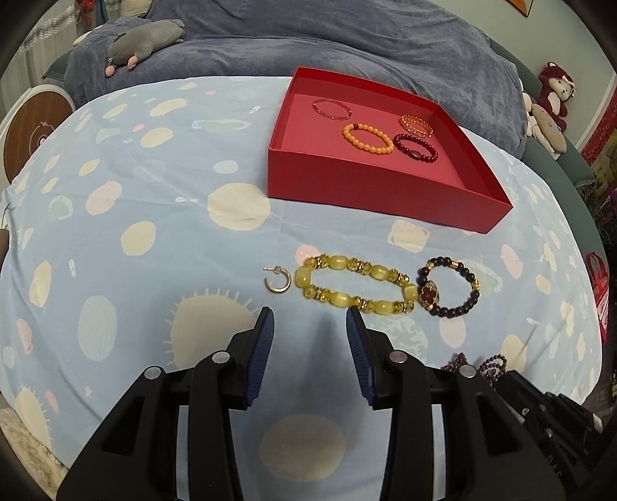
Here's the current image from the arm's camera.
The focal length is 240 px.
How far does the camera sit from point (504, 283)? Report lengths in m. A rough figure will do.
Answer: 0.19m
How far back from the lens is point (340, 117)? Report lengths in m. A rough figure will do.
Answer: 0.28m
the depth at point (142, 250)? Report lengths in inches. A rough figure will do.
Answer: 6in
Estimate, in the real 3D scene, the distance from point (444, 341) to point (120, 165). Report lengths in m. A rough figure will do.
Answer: 0.35m
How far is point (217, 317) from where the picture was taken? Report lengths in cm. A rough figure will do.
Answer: 14cm
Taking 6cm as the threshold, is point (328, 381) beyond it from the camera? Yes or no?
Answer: yes
